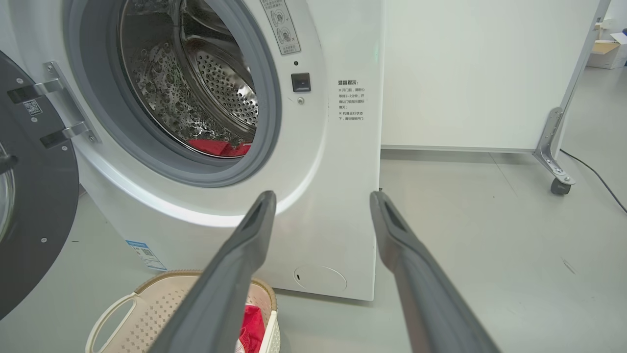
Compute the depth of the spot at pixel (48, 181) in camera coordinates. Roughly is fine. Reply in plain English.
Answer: Around 33 centimetres.
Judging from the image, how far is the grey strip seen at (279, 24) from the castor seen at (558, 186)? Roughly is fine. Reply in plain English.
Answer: I'd say 89 centimetres.
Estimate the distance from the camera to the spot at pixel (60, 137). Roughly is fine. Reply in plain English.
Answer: Approximately 34 centimetres.
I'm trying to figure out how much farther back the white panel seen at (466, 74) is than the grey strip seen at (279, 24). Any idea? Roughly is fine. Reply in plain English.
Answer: Just about 45 centimetres.
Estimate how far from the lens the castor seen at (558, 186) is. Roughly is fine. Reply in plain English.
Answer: The depth is 67 centimetres.
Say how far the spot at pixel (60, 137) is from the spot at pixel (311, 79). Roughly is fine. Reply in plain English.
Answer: Straight line: 39 centimetres.
